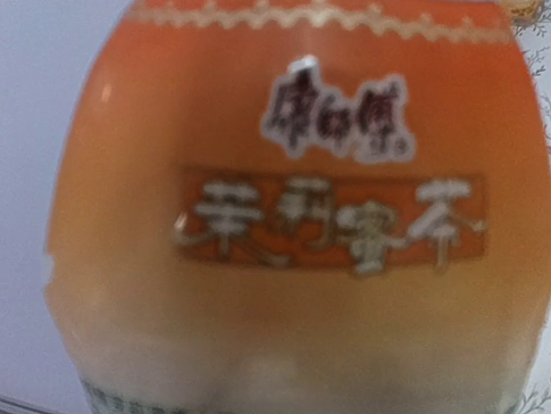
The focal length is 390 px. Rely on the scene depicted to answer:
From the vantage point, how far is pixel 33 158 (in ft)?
1.658

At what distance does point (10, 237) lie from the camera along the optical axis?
19.66 inches

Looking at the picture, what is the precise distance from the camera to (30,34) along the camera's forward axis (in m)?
0.471

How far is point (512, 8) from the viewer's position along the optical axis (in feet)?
1.235

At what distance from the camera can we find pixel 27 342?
1.713 ft

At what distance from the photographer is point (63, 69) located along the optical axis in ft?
1.668

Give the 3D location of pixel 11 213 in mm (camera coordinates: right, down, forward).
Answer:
(-400, 15, 497)

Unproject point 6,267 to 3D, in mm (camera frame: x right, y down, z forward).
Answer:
(-417, 98, 498)

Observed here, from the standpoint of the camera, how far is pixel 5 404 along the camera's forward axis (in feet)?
1.595

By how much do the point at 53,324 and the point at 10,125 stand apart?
0.316 metres

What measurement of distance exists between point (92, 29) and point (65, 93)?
111 millimetres

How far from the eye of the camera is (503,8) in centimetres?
38.9

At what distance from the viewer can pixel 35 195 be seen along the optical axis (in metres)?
0.514

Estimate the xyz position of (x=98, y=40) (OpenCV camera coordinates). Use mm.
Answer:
(-283, -255, 528)
